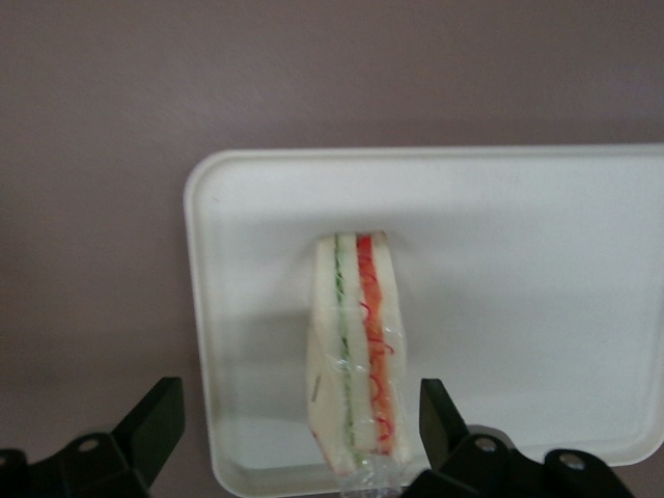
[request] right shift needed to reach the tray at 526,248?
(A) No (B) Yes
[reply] B
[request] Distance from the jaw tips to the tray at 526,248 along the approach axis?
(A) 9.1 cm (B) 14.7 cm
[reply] B
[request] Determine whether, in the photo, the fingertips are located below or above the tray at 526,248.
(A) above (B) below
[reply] B
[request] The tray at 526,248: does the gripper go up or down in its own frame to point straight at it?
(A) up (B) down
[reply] A
